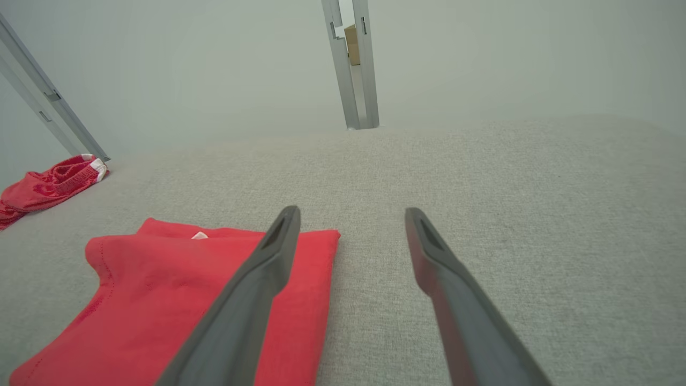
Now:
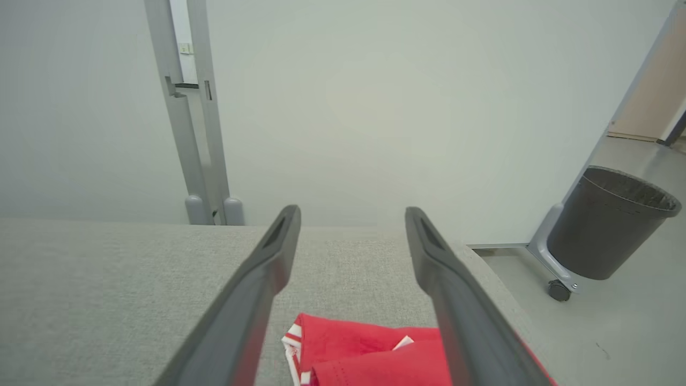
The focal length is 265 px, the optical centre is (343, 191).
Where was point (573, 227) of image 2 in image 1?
out of view
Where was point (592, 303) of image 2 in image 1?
out of view
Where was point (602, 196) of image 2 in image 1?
out of view
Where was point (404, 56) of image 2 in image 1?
out of view
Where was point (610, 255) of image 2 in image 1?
out of view
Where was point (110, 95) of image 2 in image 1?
[290, 48]
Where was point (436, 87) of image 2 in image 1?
out of view
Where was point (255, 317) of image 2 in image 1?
on the gripper
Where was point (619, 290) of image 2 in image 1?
out of view
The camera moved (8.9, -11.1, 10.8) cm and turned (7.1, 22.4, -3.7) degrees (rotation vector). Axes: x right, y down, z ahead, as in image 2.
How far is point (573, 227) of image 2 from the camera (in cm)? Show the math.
Match in image 1: out of view, so can't triangulate
Estimated depth ≈ 80.8 cm
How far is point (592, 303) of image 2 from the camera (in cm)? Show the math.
Match in image 1: out of view, so can't triangulate
Estimated depth ≈ 83.4 cm
